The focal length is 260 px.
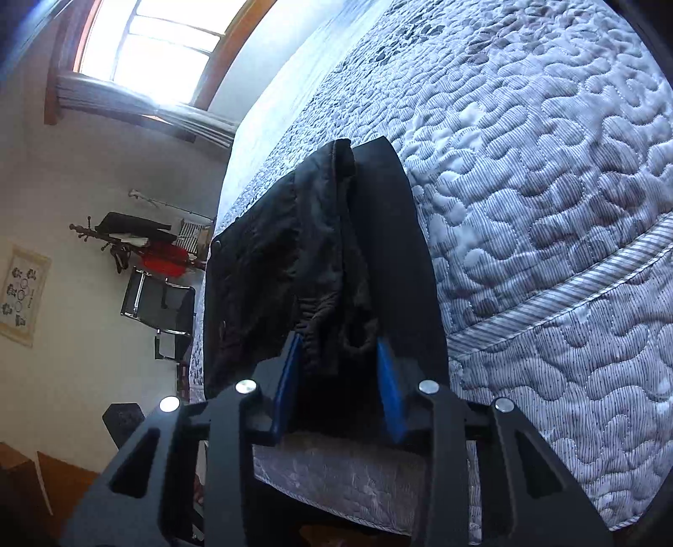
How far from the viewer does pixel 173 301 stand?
1902 millimetres

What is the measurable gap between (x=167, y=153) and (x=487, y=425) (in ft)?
9.414

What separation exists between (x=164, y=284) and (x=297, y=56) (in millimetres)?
1927

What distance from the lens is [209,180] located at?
2372 mm

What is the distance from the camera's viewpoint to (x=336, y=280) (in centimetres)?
13.1

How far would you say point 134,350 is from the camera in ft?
5.792

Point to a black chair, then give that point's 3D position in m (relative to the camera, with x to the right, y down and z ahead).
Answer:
(164, 302), at (-1.466, 0.209, 1.817)

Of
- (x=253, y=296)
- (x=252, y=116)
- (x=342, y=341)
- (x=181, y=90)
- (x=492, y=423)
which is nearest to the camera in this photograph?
(x=492, y=423)

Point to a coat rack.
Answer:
(96, 232)

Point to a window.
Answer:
(147, 47)

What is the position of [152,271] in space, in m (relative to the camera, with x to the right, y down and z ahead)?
(-1.761, -0.056, 2.000)

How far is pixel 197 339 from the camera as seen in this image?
76.2 centimetres

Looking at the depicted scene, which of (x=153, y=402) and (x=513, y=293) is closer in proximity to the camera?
(x=513, y=293)

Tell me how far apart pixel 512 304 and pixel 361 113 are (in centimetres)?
29.9

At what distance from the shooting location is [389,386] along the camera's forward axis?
8.2 centimetres

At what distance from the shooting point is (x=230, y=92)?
1573mm

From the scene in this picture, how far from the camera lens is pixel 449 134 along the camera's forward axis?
0.170 m

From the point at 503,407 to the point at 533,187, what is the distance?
12.7cm

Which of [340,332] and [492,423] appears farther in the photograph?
[340,332]

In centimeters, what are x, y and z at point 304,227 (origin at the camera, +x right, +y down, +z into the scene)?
(-2.0, -3.0, 15.1)
